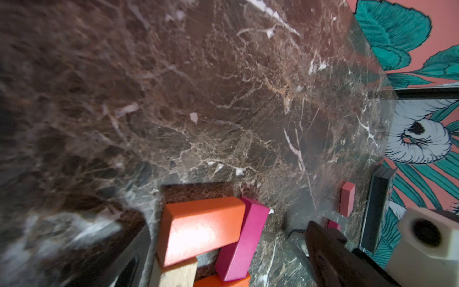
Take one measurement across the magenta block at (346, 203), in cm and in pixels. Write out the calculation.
Actual span ≈ 6.6 cm
Opposite edges: (345, 216), (348, 182)
Span in the image = √((348 − 345)² + (216 − 182)²) = 34 px
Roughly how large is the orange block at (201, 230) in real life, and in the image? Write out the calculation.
Actual span ≈ 6.0 cm
Opposite edges: (158, 236), (241, 226)
Span in the image = √((241 − 158)² + (236 − 226)²) = 84 px
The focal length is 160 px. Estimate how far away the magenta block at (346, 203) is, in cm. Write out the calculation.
Distance = focal length × actual span ÷ span in the image = 160 × 6.6 ÷ 34 = 31.1 cm
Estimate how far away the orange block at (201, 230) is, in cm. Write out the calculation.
Distance = focal length × actual span ÷ span in the image = 160 × 6.0 ÷ 84 = 11.4 cm
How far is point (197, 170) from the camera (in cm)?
11.3
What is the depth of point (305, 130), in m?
0.20
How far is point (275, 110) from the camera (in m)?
0.16
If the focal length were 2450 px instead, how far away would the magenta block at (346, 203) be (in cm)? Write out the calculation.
Distance = focal length × actual span ÷ span in the image = 2450 × 6.6 ÷ 34 = 475.6 cm
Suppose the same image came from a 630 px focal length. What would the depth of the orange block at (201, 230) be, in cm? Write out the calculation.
Distance = focal length × actual span ÷ span in the image = 630 × 6.0 ÷ 84 = 45.0 cm
